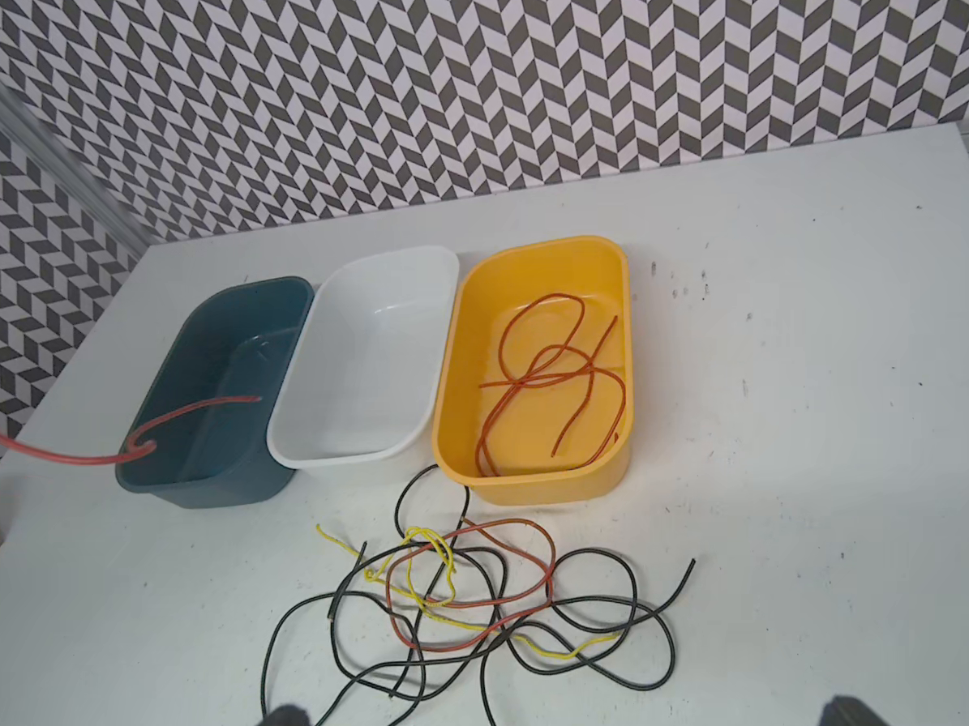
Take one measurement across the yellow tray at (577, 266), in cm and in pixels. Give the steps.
Actual span ≈ 17.8 cm
Edges: (442, 371), (632, 371)
Span in pixels = 632 - 442 = 190 px
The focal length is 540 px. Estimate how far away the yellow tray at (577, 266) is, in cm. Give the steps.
Depth = focal length · actual span / span in pixels = 540 · 17.8 / 190 = 50.6 cm
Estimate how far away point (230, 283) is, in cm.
79.8
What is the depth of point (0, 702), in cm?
50.9
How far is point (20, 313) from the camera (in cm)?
75.2
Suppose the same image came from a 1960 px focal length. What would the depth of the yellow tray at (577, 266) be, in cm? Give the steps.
Depth = focal length · actual span / span in pixels = 1960 · 17.8 / 190 = 183.6 cm
